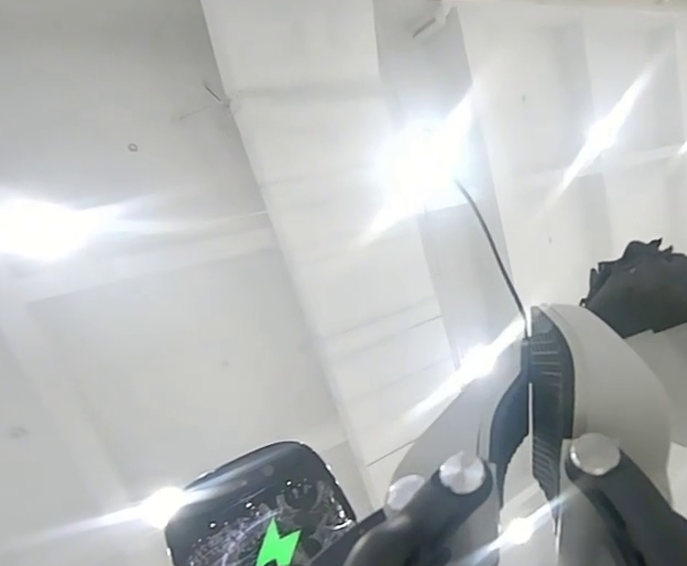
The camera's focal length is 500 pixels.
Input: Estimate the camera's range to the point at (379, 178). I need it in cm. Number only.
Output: 609
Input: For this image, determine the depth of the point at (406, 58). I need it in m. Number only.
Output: 6.14
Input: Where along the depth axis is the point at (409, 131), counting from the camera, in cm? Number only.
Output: 613
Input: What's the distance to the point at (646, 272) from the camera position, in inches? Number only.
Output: 4
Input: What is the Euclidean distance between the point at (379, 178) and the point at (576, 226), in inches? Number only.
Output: 103
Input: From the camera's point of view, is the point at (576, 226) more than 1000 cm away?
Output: No
